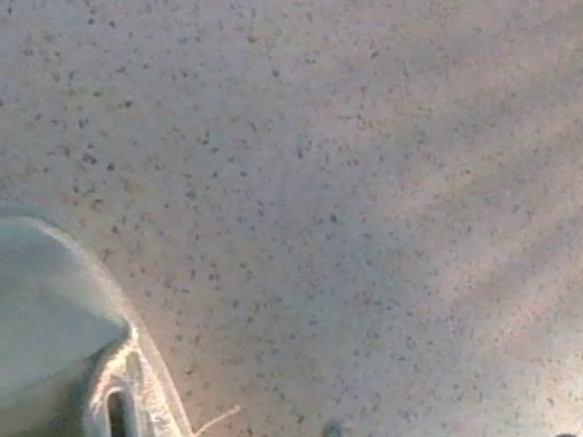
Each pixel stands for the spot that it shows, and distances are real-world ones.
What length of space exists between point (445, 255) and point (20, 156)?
212 mm

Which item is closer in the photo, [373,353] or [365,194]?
[373,353]

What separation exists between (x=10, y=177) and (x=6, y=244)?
0.214 ft

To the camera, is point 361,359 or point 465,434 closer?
point 361,359

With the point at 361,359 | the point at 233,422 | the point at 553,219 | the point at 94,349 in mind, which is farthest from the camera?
the point at 553,219

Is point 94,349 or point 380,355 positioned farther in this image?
point 380,355

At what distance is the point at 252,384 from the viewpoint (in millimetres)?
271

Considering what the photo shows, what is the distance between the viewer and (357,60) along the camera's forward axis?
1.202 ft

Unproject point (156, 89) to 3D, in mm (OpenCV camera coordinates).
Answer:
(-50, -48, 281)

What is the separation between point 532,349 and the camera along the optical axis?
39.6cm

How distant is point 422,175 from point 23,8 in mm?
203

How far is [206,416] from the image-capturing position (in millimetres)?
255

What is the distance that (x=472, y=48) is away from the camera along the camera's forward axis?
444 mm

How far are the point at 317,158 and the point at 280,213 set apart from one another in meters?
0.038

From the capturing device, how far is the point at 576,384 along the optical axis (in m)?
0.416

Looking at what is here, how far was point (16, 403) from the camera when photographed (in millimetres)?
167

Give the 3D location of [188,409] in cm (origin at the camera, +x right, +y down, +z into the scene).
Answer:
(-3.4, 6.4, 25.2)

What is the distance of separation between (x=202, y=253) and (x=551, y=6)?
0.384m

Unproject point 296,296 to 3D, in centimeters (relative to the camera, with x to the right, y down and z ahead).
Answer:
(0.2, 3.1, 29.7)

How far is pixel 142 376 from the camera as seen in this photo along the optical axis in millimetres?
190

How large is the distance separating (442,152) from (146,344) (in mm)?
226

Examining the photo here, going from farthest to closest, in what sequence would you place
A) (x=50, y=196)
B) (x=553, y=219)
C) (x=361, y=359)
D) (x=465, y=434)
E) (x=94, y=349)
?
1. (x=553, y=219)
2. (x=465, y=434)
3. (x=361, y=359)
4. (x=50, y=196)
5. (x=94, y=349)

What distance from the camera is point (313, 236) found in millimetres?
313
